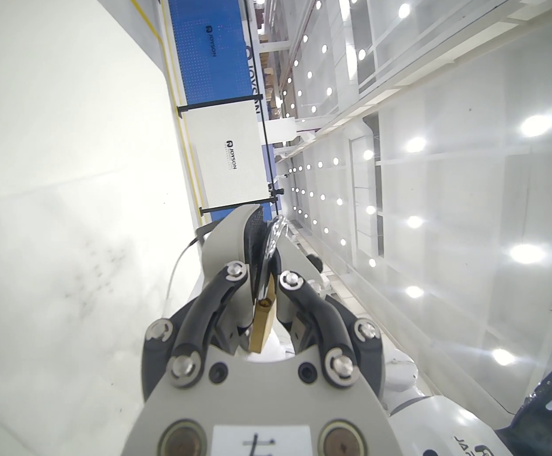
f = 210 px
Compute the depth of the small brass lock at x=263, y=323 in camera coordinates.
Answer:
It's 13 cm away.
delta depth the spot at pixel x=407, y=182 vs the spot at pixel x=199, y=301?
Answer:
My estimate is 452 cm.
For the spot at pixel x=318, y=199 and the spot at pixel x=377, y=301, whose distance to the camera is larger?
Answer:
That would be the spot at pixel x=318, y=199.
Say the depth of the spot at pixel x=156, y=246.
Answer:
I'd estimate 40 cm.
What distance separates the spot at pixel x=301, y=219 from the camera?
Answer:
Depth: 806 cm.
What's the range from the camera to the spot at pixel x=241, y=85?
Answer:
It's 259 cm away.
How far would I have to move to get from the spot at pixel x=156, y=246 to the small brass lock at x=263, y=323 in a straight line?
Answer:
About 35 cm, straight-line.
